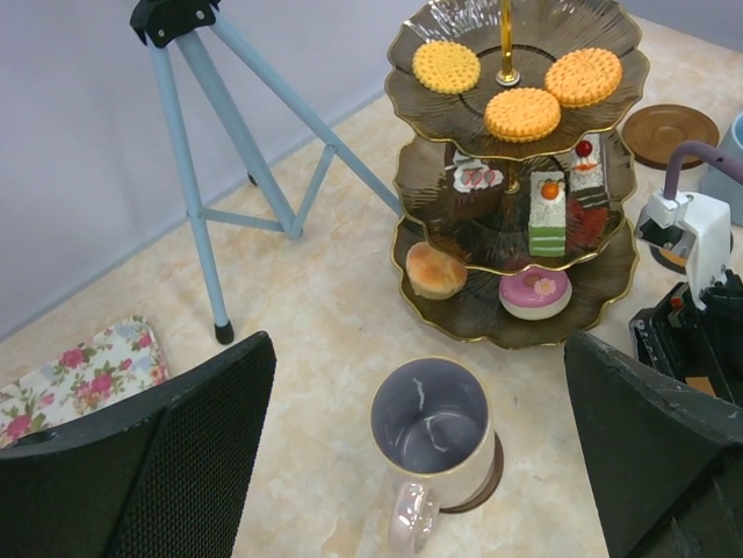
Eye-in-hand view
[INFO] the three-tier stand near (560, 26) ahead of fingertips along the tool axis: 11.5 inches
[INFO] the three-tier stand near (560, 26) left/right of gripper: right
